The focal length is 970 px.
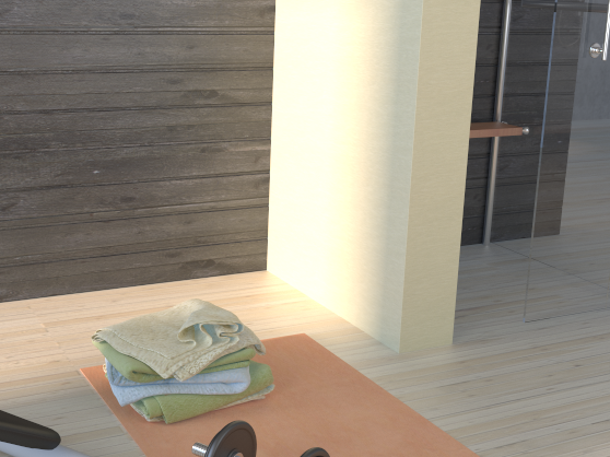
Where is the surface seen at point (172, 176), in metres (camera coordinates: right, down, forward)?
(-0.47, -0.18, 3.38)

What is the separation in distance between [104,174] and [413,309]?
114 centimetres

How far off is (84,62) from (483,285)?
1.63 m

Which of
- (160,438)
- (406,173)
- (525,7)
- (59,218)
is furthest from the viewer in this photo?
(525,7)

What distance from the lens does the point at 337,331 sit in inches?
121

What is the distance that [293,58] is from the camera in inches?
131

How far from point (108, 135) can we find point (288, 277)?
2.70 ft

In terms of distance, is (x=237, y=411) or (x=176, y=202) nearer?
(x=237, y=411)

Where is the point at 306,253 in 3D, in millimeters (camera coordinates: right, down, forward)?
(5, 85, 3372)

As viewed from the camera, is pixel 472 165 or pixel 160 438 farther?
pixel 472 165

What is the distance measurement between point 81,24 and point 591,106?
1650 mm

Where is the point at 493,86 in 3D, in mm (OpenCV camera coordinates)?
(769, -578, 3967)

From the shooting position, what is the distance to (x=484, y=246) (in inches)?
162

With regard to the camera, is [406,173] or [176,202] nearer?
[406,173]

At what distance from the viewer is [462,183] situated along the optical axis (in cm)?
288

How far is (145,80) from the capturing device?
324 centimetres

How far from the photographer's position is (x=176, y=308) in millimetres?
2727

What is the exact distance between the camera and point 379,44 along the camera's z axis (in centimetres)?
286

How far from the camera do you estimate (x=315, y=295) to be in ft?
11.0

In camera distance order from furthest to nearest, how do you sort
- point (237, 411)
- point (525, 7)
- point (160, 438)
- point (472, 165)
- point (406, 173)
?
point (472, 165) > point (525, 7) > point (406, 173) > point (237, 411) > point (160, 438)

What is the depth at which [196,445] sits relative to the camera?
2086 millimetres

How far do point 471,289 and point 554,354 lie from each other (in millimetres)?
620

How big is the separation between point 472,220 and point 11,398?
7.25 feet
